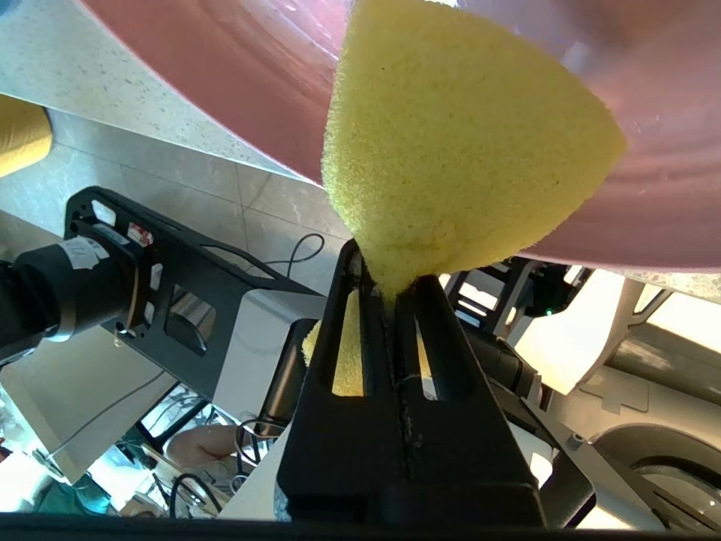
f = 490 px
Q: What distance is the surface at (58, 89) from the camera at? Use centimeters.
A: Its depth is about 37.2 cm.
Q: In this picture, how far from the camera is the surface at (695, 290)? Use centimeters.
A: It's 23.4 cm away.
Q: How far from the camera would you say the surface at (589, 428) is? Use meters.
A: Roughly 1.092 m.
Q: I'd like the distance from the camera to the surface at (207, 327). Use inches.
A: It's 18.0 in away.
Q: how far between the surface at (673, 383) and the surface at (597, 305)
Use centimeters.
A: Somewhere around 44.6 cm.
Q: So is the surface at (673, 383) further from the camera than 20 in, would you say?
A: Yes
